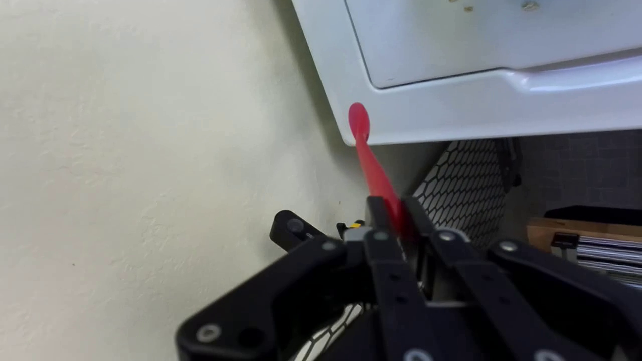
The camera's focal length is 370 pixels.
Depth of the spot at pixel <500, 168> from the viewer (millimetres)? A rough figure will do.

1185 millimetres

Range to the spot at pixel <331, 84> (millimetres)? A rough figure will do.

552 millimetres

Report the point-to-point distance between the spot at pixel <624, 146> and the spot at pixel <216, 167>. Report lengths in millimetres. A rough figure will do.

1304 millimetres

Now determine: the spot at pixel <626, 256> or the spot at pixel <281, 277>, which is farther from the camera?

the spot at pixel <626, 256>

Distance of the spot at pixel <500, 168> relative to the spot at pixel <626, 256> (millimetres)? A rough figure will do.

604 millimetres

quick q: the spot at pixel <146, 254> under 650 millimetres from the cam?

yes

From the camera, how far is the spot at pixel <624, 146> (millimetres)? A rough figure will do.

1184 millimetres

How far from the camera would you say the spot at pixel <216, 167> is (millimetres)? A rough figure will do.

516 millimetres

